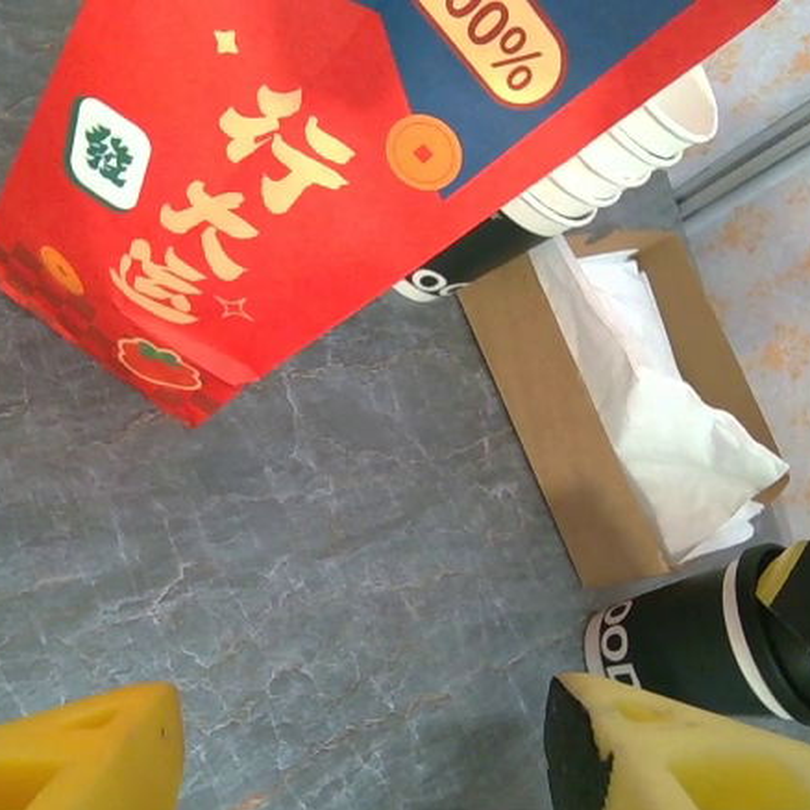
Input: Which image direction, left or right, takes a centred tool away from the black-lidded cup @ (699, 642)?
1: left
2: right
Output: 1: left
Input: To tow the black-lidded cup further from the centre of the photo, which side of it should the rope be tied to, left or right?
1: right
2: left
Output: 1: right
